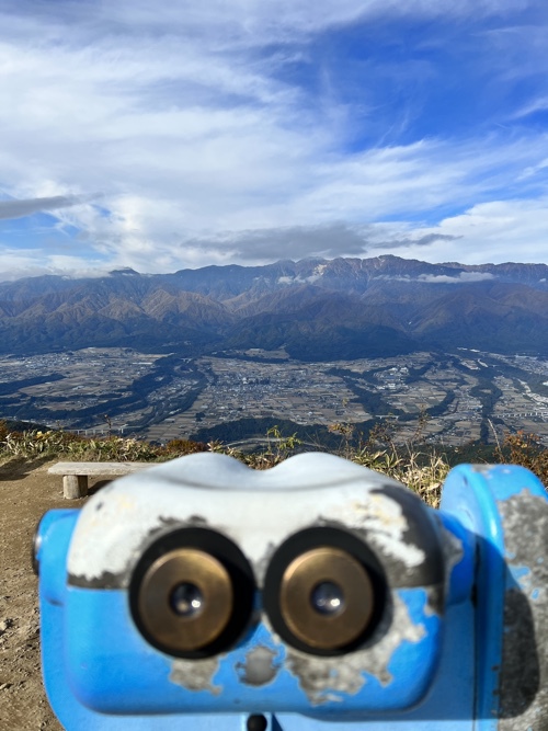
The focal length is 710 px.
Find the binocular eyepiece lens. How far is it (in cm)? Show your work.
Pixel: (192, 593)
Endpoints: (182, 657), (202, 528)
Span in pixels = sqrt((202 - 182)^2 + (657 - 528)^2) = 131 px
True span: about 5.9 cm
Distance = focal length * true span / span in pixels = 710 * 5.9 / 131 = 32.0 cm
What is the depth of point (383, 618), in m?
0.323
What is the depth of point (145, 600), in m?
0.321
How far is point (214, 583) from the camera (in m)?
0.318
